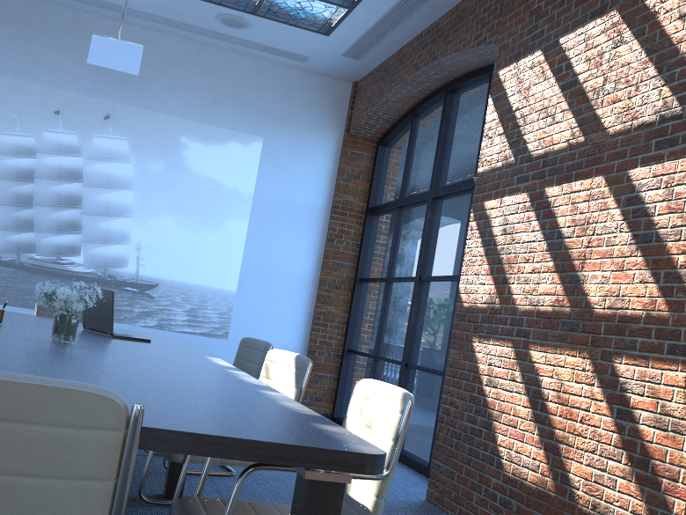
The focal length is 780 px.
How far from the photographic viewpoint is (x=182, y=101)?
8.74m

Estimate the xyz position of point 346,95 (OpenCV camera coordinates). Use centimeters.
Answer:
(5, -193, 934)

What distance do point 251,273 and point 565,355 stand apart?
5.20 m

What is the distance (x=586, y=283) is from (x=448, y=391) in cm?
162

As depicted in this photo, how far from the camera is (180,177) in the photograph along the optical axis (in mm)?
8707

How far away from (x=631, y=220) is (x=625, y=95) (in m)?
0.72

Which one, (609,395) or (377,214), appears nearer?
(609,395)

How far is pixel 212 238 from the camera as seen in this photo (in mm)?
8789

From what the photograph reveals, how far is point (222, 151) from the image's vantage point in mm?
8863

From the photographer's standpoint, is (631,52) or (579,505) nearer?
(579,505)

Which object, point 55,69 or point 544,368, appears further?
point 55,69

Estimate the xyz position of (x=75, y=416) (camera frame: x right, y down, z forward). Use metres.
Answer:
(-0.47, 0.28, 1.36)

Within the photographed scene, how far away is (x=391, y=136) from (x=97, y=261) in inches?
141

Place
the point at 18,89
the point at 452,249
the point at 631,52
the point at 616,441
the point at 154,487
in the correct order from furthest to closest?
the point at 18,89
the point at 452,249
the point at 154,487
the point at 631,52
the point at 616,441

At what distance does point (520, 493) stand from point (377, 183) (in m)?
5.34

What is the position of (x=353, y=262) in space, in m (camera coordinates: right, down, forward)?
(0.13, 0.06, 9.19)

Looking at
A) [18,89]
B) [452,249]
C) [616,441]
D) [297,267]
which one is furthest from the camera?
[297,267]

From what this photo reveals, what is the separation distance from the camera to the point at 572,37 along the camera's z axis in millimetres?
4804

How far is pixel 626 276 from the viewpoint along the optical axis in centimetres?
388

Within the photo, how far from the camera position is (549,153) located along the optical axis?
15.8 feet

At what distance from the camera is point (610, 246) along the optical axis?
405 centimetres

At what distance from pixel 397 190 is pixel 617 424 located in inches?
204

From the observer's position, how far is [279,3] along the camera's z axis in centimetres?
742
